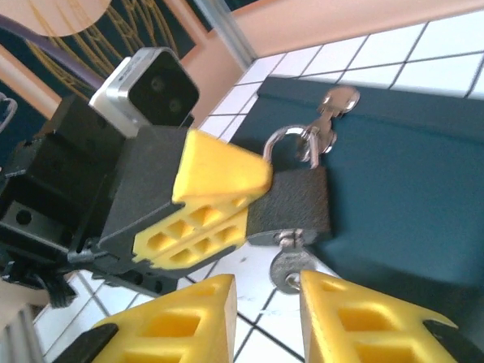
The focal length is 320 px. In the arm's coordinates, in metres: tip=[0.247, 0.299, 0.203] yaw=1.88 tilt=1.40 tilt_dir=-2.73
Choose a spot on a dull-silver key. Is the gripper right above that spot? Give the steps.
Dull-silver key: pixel (288, 268)
Where the gripper would land: below the image
Error right in the image ≈ 0.000 m
Error up in the image ≈ 0.017 m
Image right, in the arm's axes = (cos(yaw), sin(yaw)) = (cos(1.88), sin(1.88)) = (-0.304, 0.953)
Image up, in the arm's axes = (-sin(yaw), cos(yaw)) = (-0.953, -0.304)
Move = error right · image right + error up · image up = 0.000 · (-0.304, 0.953) + 0.017 · (-0.953, -0.304) = (-0.016, -0.005) m
New position = tip + move = (0.247, 0.299) + (-0.016, -0.005) = (0.231, 0.294) m
Length of the move = √((-0.016)² + (-0.005)²) = 0.017 m
Lined up (within 0.02 m)? 0.017 < 0.02, so yes
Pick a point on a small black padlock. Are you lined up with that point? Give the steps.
Small black padlock: pixel (296, 201)
Where the gripper would land: below the image
Error right in the image ≈ 0.012 m
Error up in the image ≈ 0.034 m
Image right, in the arm's axes = (cos(yaw), sin(yaw)) = (cos(1.88), sin(1.88)) = (-0.304, 0.953)
Image up, in the arm's axes = (-sin(yaw), cos(yaw)) = (-0.953, -0.304)
Move = error right · image right + error up · image up = 0.012 · (-0.304, 0.953) + 0.034 · (-0.953, -0.304) = (-0.036, 0.001) m
New position = tip + move = (0.247, 0.299) + (-0.036, 0.001) = (0.211, 0.300) m
Length of the move = √((-0.036)² + 0.001²) = 0.036 m
Lined up (within 0.02 m)? 0.036 ≥ 0.02, so no
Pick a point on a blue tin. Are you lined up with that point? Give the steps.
Blue tin: pixel (422, 193)
Where the gripper would land: below the image
Error right in the image ≈ 0.052 m
Error up in the image ≈ 0.028 m
Image right, in the arm's axes = (cos(yaw), sin(yaw)) = (cos(1.88), sin(1.88)) = (-0.304, 0.953)
Image up, in the arm's axes = (-sin(yaw), cos(yaw)) = (-0.953, -0.304)
Move = error right · image right + error up · image up = 0.052 · (-0.304, 0.953) + 0.028 · (-0.953, -0.304) = (-0.042, 0.041) m
New position = tip + move = (0.247, 0.299) + (-0.042, 0.041) = (0.205, 0.340) m
Length of the move = √((-0.042)² + 0.041²) = 0.059 m
Lined up (within 0.02 m)? 0.059 ≥ 0.02, so no
